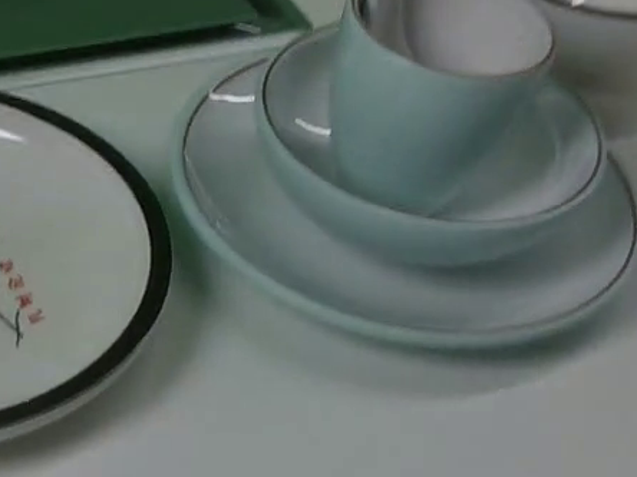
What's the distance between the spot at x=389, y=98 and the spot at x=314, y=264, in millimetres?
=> 69 mm
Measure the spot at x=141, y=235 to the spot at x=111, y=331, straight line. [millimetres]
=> 48 mm
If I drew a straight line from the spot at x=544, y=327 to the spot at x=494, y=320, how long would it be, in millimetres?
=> 18 mm
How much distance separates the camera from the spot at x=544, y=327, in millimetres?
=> 488 mm
